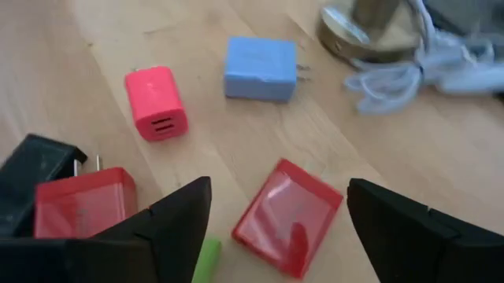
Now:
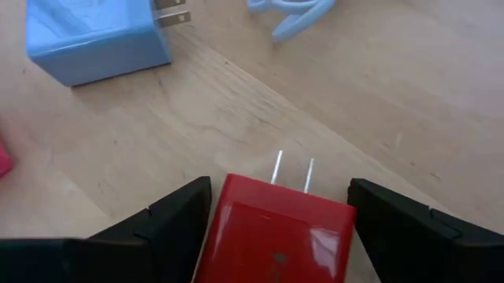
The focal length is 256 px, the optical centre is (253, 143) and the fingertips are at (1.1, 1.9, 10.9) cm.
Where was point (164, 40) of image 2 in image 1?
[295, 90]
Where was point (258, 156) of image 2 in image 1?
[331, 174]
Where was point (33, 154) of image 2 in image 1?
[195, 127]
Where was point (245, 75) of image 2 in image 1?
[331, 124]
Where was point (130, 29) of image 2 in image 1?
[286, 79]
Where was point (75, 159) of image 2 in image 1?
[220, 139]
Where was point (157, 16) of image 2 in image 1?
[297, 74]
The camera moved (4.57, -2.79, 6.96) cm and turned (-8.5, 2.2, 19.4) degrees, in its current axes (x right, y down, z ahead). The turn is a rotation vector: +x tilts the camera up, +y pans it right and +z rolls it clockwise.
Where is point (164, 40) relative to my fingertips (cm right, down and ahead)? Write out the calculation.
Match in image 1: (295, 90)
Lens distortion: small
Corrected for the turn = (295, 90) rotated by (8.5, -2.2, -19.4) degrees = (260, 40)
Shift in x = 260 − 164 = 96 px
Pixels from centre = 260 − 253 = 7 px
Depth = (focal length × move right − pixels from centre × move ahead) / shift = (256 × 4.57 − 7 × 6.96) / 96 = (1169.92 − 48.72) / 96 = 1121.2 / 96 = 11.7 cm
Right of the camera = (x − centre x) × depth / focal length = (164 − 253) × 11.7 / 256 = -4.1 cm
Down from the camera = (y − centre y) × depth / focal length = (40 − 143) × 11.7 / 256 = -4.7 cm
Offset = (right, down, depth) − fingertips = (-4.1, -4.7, 11.7) − (1.1, 1.9, 10.9) = (-5.2, -6.6, 0.8) cm
Would the fingertips close on that exact spot? no
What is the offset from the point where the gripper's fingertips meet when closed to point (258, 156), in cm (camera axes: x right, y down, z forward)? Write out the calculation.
Match in image 1: (331, 174)
Lens distortion: small
Corrected for the turn = (331, 174) rotated by (8.5, -2.2, -19.4) degrees = (320, 111)
Shift in x = 320 − 258 = 62 px
Pixels from centre = 320 − 253 = 67 px
Depth = (focal length × move right − pixels from centre × move ahead) / shift = (256 × 4.57 − 67 × 6.96) / 62 = (1169.92 − 466.32) / 62 = 703.6 / 62 = 11.3 cm
Right of the camera = (x − centre x) × depth / focal length = (258 − 253) × 11.3 / 256 = 0.2 cm
Down from the camera = (y − centre y) × depth / focal length = (156 − 143) × 11.3 / 256 = 0.6 cm
Offset = (right, down, depth) − fingertips = (0.2, 0.6, 11.3) − (1.1, 1.9, 10.9) = (-0.9, -1.3, 0.4) cm
Would the fingertips close on that exact spot? maybe
